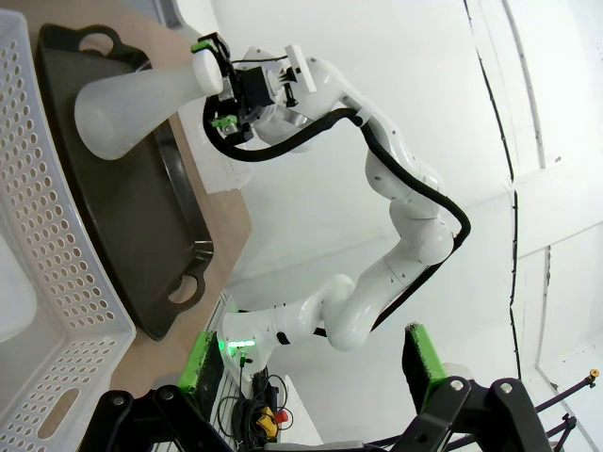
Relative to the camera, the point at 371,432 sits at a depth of 67.2 inches.
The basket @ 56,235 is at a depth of 9.3 inches.
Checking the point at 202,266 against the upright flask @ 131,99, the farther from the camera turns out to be the point at 202,266.
